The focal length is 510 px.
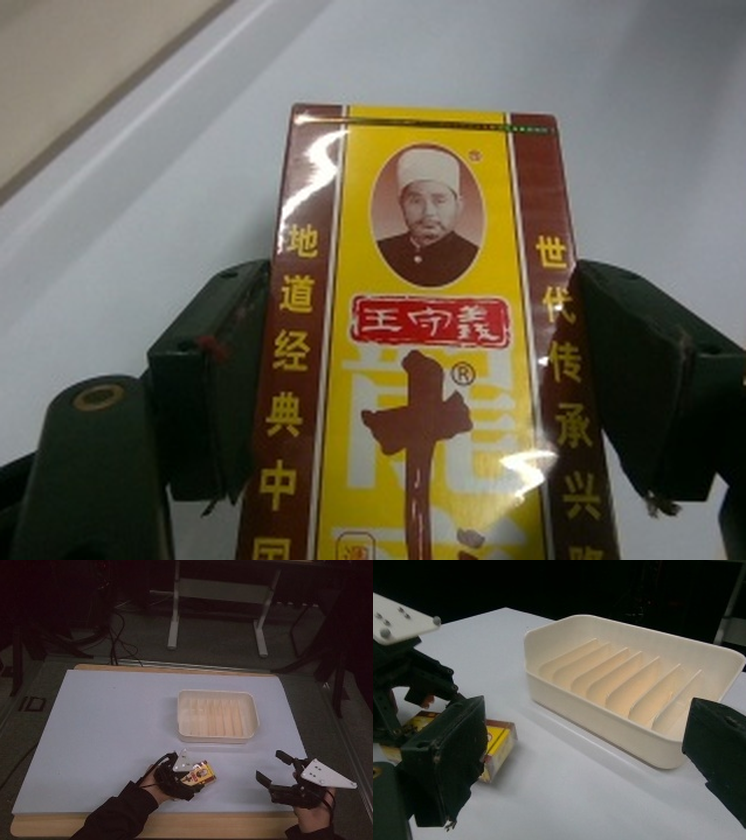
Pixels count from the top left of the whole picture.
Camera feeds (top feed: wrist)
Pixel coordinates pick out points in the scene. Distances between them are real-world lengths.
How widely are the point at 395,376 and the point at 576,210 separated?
104mm

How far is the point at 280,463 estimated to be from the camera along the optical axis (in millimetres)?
72

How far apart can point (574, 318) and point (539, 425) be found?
0.02 m

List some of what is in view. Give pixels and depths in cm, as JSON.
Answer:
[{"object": "yellow box", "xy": [422, 351], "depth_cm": 8.0}]

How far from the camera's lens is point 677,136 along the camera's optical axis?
17.4 cm

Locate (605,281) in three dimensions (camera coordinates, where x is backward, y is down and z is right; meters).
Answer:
(-0.083, 0.000, 0.038)

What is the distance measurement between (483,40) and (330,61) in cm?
6.1

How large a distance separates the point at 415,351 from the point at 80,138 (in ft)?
0.46

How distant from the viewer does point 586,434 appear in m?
0.07

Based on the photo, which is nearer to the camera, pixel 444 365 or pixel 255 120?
pixel 444 365

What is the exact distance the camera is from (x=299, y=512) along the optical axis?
0.227 ft

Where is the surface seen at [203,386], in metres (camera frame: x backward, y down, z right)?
(-0.062, 0.013, -0.021)

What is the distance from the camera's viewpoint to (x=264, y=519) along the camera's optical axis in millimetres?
69

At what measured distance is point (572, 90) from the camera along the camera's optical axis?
0.18 m

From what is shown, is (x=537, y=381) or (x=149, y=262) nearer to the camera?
(x=537, y=381)

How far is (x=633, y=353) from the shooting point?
72 mm

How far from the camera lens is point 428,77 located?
0.18 meters

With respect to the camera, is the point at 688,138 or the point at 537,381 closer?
the point at 537,381
